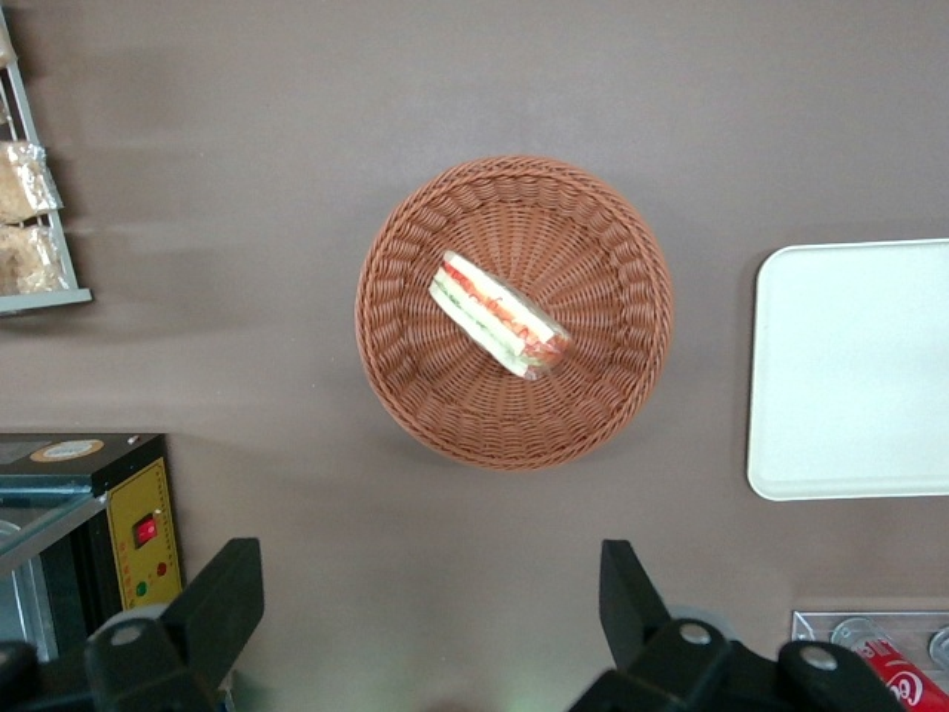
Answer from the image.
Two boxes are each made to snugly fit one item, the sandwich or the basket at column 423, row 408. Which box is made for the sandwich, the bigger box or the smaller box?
the smaller box
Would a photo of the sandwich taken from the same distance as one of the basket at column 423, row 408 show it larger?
no
